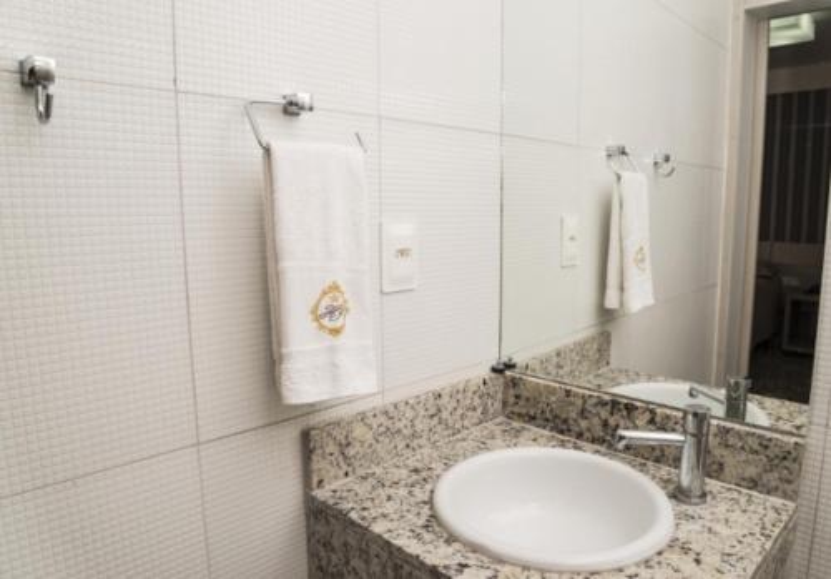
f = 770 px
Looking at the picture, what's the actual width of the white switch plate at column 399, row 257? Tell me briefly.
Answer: roughly 0.06 m
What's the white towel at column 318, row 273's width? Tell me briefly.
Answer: Close to 0.15 m.
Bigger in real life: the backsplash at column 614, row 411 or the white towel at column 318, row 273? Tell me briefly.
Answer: The backsplash, I'd say.
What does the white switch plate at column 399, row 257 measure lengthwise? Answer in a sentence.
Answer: It comes to about 0.12 m.
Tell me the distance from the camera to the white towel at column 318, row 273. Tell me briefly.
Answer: 1.14 m, roughly.
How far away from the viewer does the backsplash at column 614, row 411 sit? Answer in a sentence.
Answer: I'd say 1.39 m.
